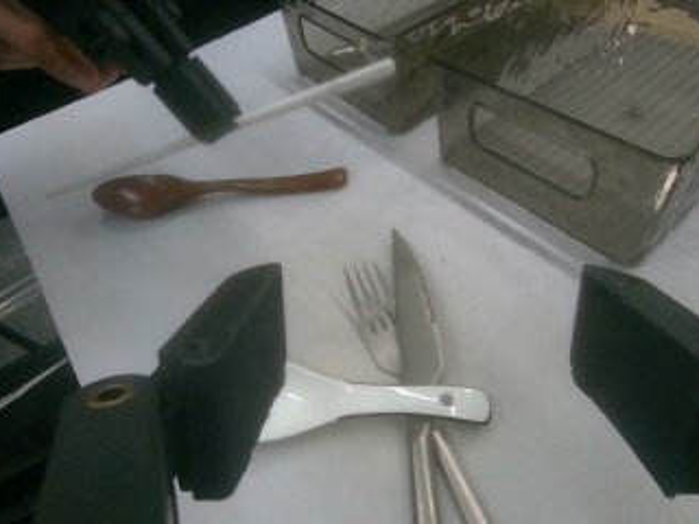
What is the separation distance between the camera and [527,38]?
32.6 cm

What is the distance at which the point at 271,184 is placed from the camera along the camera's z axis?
1.115ft

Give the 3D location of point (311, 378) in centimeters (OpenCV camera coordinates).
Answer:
(-1.8, 5.7, 23.2)

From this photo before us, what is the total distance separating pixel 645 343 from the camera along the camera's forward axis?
74 mm

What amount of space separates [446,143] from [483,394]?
174mm

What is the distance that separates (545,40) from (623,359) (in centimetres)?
33.0

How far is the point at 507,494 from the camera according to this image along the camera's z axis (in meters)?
0.194

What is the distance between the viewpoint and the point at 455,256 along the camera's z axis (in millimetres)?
279

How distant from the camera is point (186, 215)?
1.137 ft

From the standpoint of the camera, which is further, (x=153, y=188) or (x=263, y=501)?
(x=153, y=188)

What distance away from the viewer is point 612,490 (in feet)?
0.611

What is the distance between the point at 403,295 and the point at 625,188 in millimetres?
122

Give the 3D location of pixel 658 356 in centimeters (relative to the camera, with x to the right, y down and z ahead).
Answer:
(4.9, 1.5, 7.1)

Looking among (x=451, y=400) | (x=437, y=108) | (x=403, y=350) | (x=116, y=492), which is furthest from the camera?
(x=437, y=108)

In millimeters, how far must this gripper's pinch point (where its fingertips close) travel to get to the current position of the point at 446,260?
171

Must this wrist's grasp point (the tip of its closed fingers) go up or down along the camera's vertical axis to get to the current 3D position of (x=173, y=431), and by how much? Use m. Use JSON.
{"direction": "down", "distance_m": 0.018}

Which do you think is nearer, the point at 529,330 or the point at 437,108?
the point at 529,330

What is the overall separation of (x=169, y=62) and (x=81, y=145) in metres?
0.232

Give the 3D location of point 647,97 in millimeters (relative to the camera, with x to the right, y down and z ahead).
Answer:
(223, -123, 337)

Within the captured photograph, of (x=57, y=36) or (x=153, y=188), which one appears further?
(x=153, y=188)

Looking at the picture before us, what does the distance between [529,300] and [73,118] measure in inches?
17.38

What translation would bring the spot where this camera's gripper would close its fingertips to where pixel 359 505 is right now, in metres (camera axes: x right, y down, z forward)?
(-0.013, 0.098, 0.092)

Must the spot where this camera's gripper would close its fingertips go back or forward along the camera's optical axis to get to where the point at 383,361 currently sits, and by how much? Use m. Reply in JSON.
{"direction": "forward", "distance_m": 0.131}

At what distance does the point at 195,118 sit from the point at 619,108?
293 mm

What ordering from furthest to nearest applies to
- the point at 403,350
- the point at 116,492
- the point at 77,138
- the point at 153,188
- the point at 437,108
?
the point at 77,138 → the point at 153,188 → the point at 437,108 → the point at 403,350 → the point at 116,492

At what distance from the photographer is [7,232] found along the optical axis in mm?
1449

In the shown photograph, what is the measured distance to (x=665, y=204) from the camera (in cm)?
21.3
